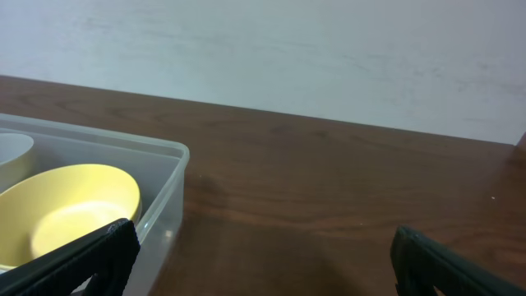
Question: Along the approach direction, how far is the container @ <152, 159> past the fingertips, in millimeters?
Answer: Approx. 174 mm

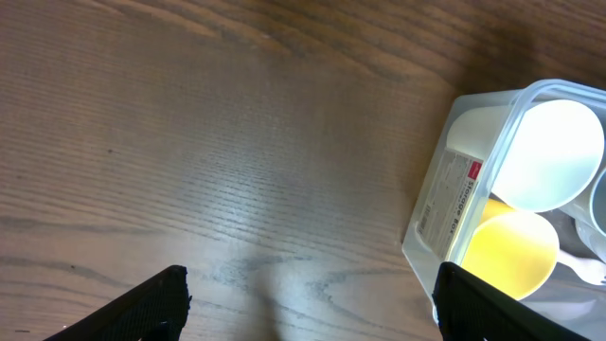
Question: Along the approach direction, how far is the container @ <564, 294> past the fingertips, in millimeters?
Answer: Approx. 178 mm

